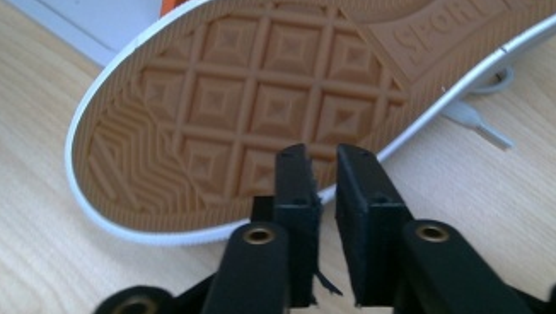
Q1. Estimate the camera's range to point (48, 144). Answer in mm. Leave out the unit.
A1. 187

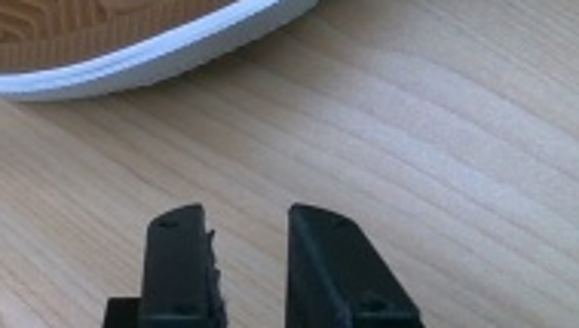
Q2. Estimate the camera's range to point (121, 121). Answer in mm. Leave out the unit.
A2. 183

